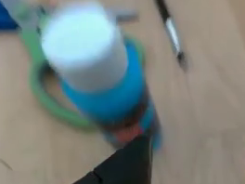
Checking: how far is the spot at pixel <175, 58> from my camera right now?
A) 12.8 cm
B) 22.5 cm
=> B)
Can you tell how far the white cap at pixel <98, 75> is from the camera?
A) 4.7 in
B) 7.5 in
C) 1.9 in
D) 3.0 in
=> A)
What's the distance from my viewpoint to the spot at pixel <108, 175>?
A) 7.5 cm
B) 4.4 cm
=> A)
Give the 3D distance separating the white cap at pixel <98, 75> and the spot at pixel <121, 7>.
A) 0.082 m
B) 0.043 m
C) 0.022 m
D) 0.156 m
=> D)
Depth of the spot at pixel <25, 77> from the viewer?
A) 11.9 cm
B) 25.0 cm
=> B)
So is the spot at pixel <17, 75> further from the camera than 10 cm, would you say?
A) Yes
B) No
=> A)
